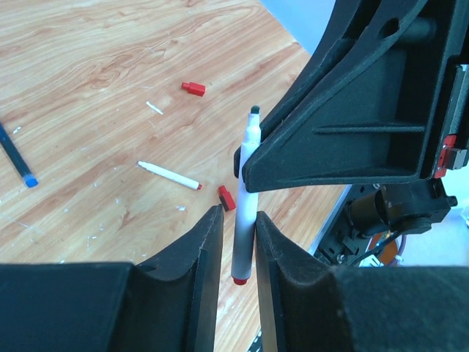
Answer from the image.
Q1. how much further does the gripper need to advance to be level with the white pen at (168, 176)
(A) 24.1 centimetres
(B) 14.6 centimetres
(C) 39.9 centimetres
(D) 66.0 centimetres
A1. B

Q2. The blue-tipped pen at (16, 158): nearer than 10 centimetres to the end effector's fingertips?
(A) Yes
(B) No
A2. B

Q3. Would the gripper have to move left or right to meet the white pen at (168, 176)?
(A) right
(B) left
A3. B

